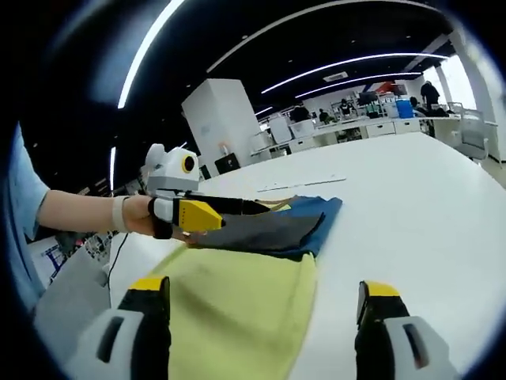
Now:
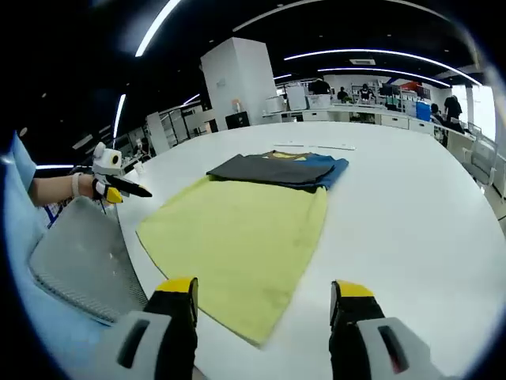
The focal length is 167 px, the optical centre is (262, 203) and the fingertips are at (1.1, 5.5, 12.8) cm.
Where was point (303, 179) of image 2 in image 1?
[286, 242]
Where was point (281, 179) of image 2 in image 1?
[262, 244]
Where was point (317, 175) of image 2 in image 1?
[302, 235]
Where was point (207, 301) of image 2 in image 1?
out of view
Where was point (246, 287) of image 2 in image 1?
out of view
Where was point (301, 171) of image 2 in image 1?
[285, 229]
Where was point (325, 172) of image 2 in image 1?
[312, 227]
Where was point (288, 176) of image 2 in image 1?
[270, 240]
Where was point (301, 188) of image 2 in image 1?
[285, 255]
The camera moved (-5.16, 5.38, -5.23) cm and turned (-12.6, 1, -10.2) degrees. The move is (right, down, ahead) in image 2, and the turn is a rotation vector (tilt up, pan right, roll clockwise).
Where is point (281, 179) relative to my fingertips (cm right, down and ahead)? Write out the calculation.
Same point in image 1: (262, 244)
Lens distortion: small
With the camera's turn undone = (262, 244) rotated by (12.6, -1, 10.2) degrees = (255, 206)
Shift in y = 206 - 179 = 27 px
Pixels from centre = 206 - 203 = 3 px
Depth = (focal length * move down - pixels from centre * move ahead) / shift = (167 * 5.38 - 3 * (-5.23)) / 27 = (898.46 - (-15.69)) / 27 = 914.15 / 27 = 33.9 cm
Right of the camera = (x - centre x) * depth / focal length = (281 - 262) * 33.9 / 167 = 3.9 cm
Down from the camera = (y - centre y) * depth / focal length = (179 - 203) * 33.9 / 167 = -4.9 cm
Offset = (right, down, depth) - fingertips = (3.9, -4.9, 33.9) - (1.1, 5.5, 12.8) = (2.8, -10.4, 21.1) cm
Would closing now pinch that exact spot? no
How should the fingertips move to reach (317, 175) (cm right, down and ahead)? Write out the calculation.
Same point in image 1: (302, 235)
Lens distortion: too large to triangulate
Depth ≈ 30.0 cm
Right of the camera ≈ 10.4 cm
Down from the camera ≈ -5.2 cm
Offset = (right, down, depth) - fingertips = (10.4, -5.2, 30.0) - (1.1, 5.5, 12.8) = (9.3, -10.7, 17.2) cm
Would closing now pinch that exact spot? no
